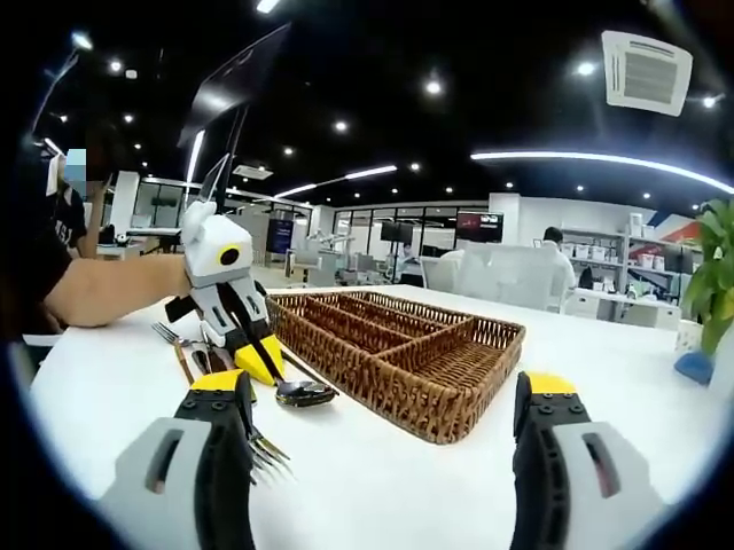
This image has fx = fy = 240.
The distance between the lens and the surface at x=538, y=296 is 33.1 inches.
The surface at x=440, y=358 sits 12.2 inches from the camera.
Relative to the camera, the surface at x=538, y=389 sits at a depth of 3.1 inches.
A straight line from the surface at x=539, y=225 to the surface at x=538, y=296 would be 141.7 inches long.
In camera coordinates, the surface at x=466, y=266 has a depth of 42.8 inches.
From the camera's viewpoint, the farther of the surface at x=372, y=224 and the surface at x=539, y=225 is the surface at x=372, y=224.
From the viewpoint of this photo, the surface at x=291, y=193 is 186.8 inches away.
